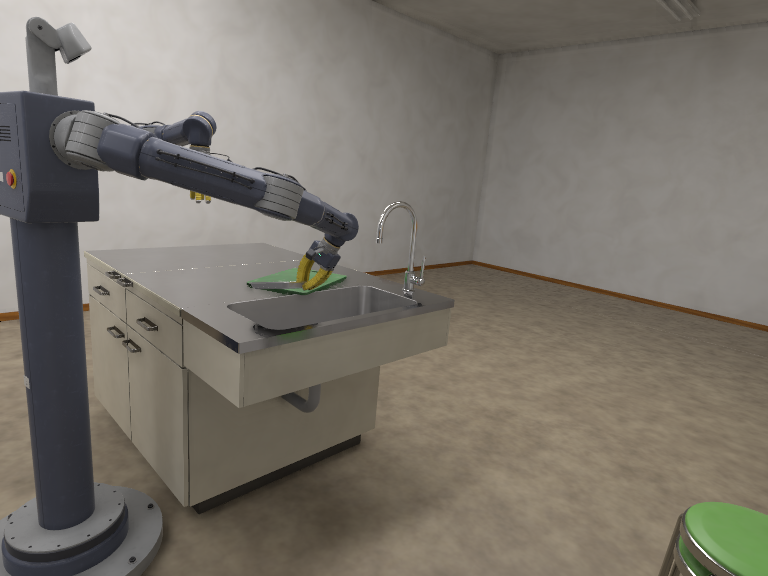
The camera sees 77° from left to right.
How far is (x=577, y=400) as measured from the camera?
298.4cm

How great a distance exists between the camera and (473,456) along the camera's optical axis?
7.491 feet

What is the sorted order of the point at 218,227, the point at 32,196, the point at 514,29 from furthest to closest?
the point at 514,29 → the point at 218,227 → the point at 32,196

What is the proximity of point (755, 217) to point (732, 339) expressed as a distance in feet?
4.458

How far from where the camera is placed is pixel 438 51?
5.966 meters

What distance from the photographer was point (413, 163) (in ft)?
19.997

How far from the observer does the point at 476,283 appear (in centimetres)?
611.7

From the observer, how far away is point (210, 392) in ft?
5.378

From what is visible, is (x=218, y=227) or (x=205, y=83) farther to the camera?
(x=218, y=227)

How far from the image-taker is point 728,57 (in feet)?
16.366

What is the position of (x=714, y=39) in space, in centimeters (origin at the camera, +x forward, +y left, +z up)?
(505.5, -343.9, 258.6)

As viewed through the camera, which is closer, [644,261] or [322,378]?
[322,378]

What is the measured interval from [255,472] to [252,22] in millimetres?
3937

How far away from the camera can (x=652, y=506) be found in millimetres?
2029

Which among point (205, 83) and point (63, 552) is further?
point (205, 83)

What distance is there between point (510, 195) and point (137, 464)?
6012 mm

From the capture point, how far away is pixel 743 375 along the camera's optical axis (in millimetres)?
3664

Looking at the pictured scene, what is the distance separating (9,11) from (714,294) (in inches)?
262.12

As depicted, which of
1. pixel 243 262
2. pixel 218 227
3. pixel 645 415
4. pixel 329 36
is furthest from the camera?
pixel 329 36

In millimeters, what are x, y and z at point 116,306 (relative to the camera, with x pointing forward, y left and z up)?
(1973, 1086, -75)

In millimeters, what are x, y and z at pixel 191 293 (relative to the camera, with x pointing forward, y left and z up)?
(1672, 663, -19)

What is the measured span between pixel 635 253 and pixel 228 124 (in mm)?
4757

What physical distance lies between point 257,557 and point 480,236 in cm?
626.9
